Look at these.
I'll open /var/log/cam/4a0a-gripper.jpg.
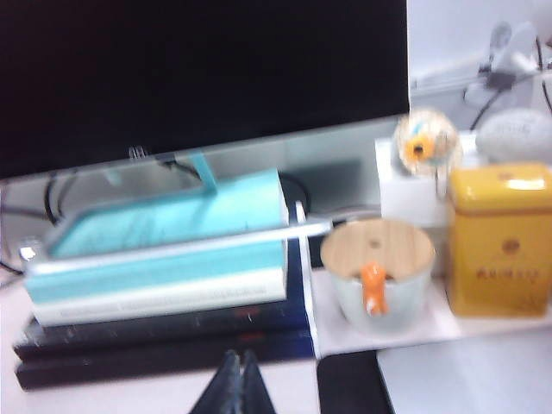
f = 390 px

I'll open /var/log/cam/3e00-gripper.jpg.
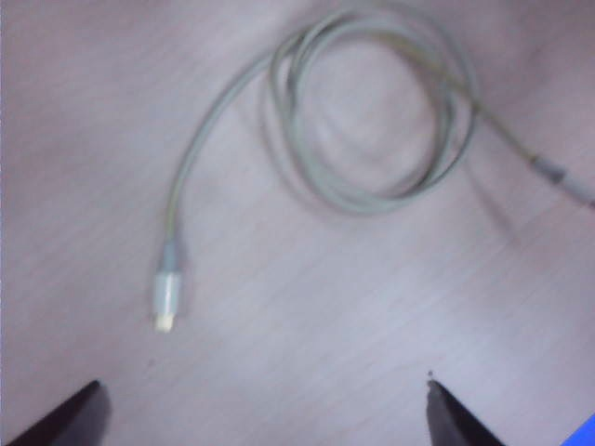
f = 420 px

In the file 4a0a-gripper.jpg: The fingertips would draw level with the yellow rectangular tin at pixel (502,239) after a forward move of 21.4 centimeters.
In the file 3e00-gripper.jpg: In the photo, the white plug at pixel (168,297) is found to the left of the gripper.
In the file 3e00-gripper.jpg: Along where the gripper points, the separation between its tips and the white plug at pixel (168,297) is 7.1 centimeters.
